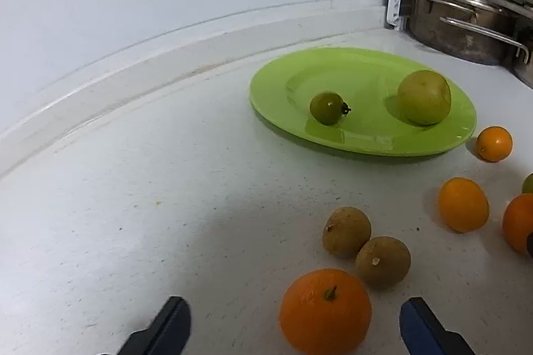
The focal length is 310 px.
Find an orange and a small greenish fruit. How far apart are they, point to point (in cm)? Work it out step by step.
Orange: at (325, 311), depth ≈ 12.0 cm
Small greenish fruit: at (424, 92), depth ≈ 22.6 cm
Gap in the image plane ≈ 16.8 cm
Depth gap = 22.6 − 12.0 = 10.6 cm
Distance = √(gap in the image plane² + depth gap²) = √(16.8² + 10.6²) = 19.9 cm
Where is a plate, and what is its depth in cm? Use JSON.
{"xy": [364, 78], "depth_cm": 31.6}
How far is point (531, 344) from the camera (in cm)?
13.1
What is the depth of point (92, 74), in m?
0.27
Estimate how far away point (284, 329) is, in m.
0.13
